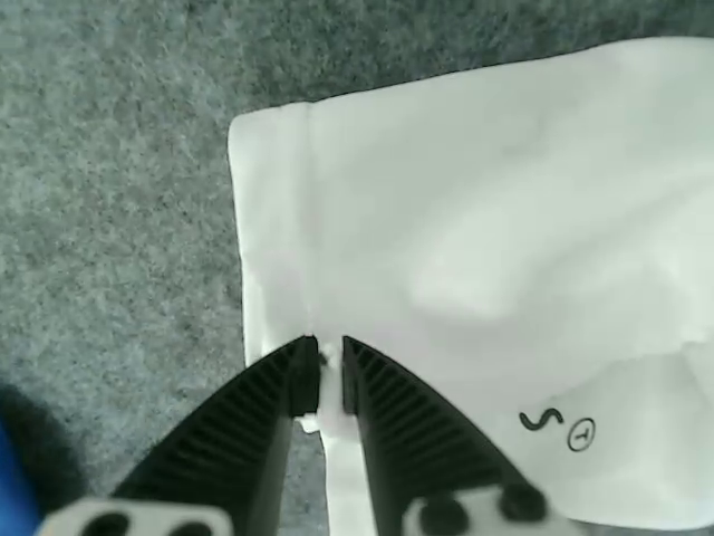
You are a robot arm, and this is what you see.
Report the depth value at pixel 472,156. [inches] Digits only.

5.2

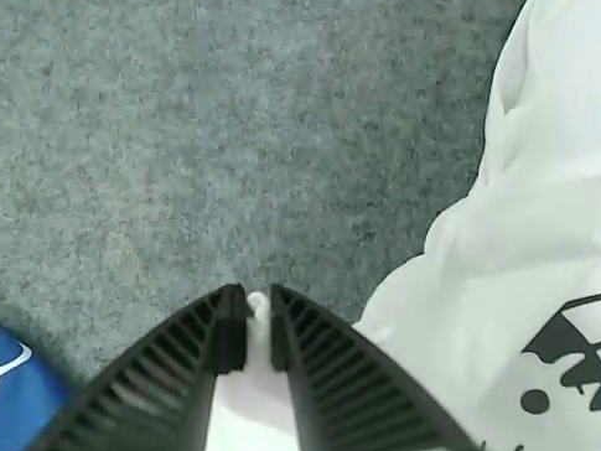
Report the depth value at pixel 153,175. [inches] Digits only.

10.0

